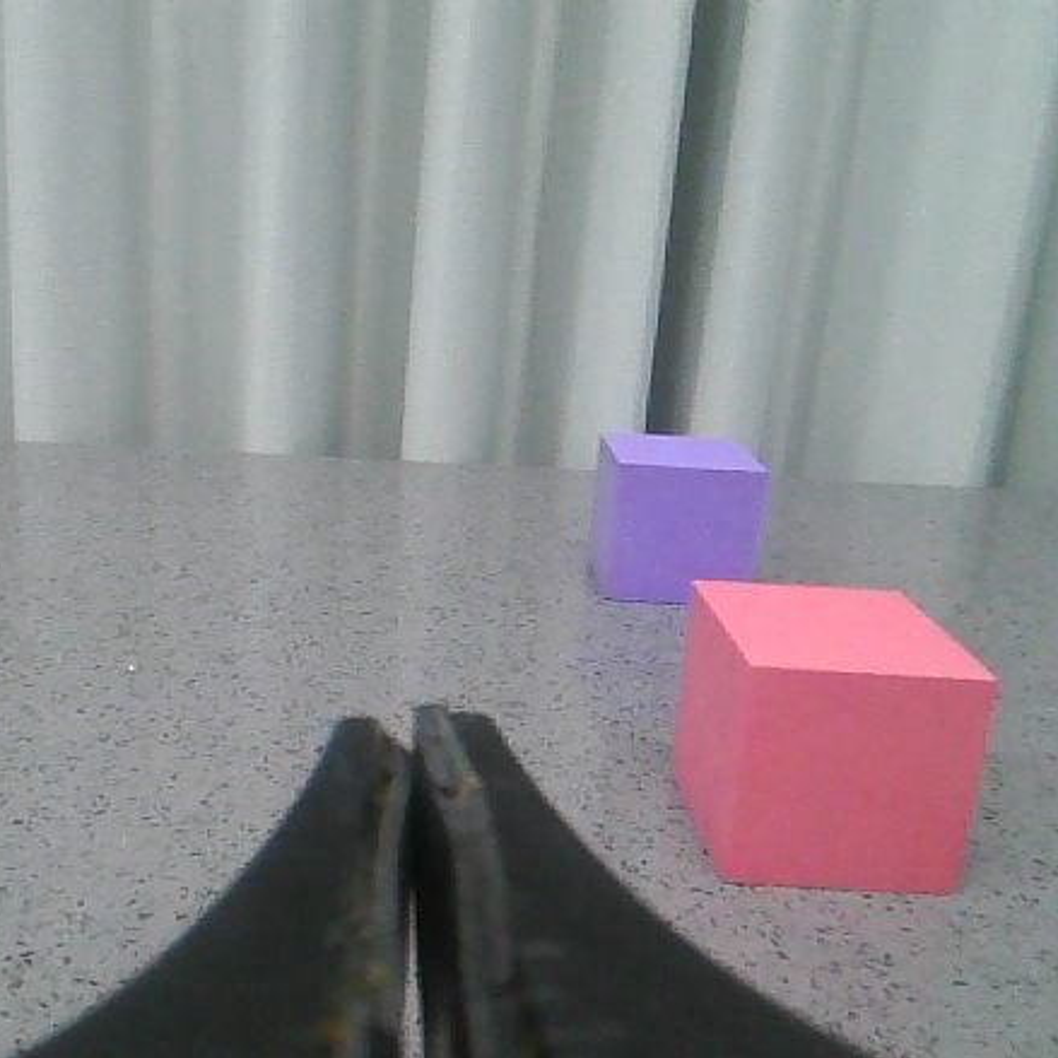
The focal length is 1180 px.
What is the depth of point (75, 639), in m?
0.430
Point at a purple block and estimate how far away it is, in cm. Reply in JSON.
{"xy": [680, 500], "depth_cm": 48.6}
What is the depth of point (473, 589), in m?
0.503
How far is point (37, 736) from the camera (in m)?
0.357
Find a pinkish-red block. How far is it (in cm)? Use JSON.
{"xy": [830, 741], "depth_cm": 29.1}
